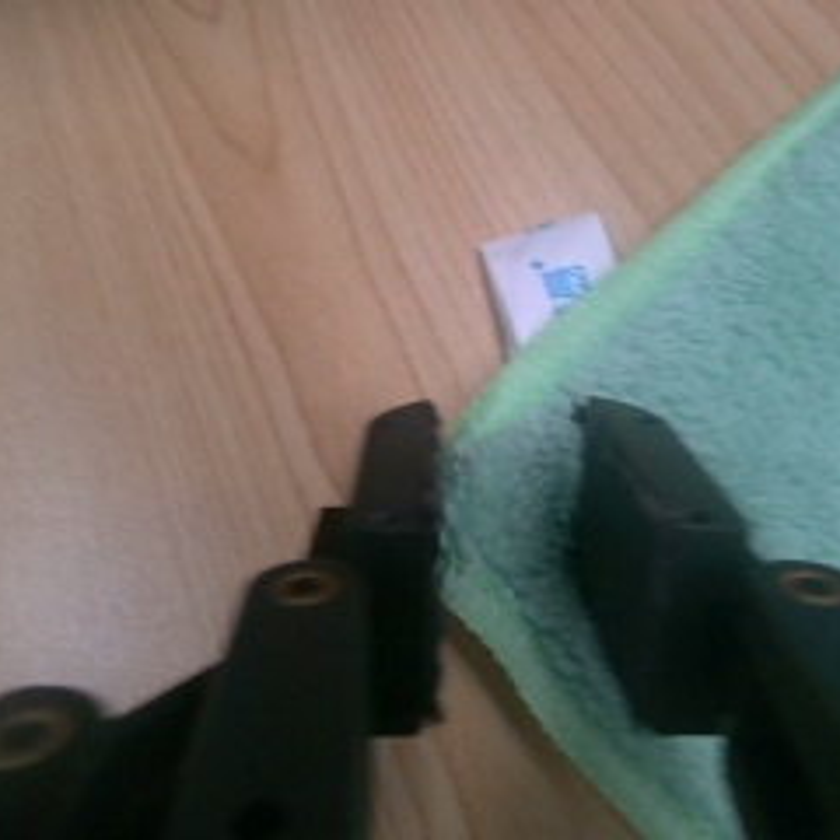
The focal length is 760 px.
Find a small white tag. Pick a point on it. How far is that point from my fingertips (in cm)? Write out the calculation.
Where the fingertips would meet: pixel (502, 478), depth: about 11.2 cm
Small white tag: pixel (551, 260), depth: about 13.0 cm
Forward = object depth - fingertip depth = 13.0 - 11.2 = 1.8 cm
Right of the fingertips: about 1.0 cm
Down from the fingertips: about -3.6 cm
Distance = sqrt(forward^2 + right^2 + down^2) = sqrt(1.8^2 + 1.0^2 + (-3.6)^2) = 4.1 cm
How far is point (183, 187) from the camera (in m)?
0.14
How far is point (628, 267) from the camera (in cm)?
12.1
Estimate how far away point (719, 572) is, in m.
0.07
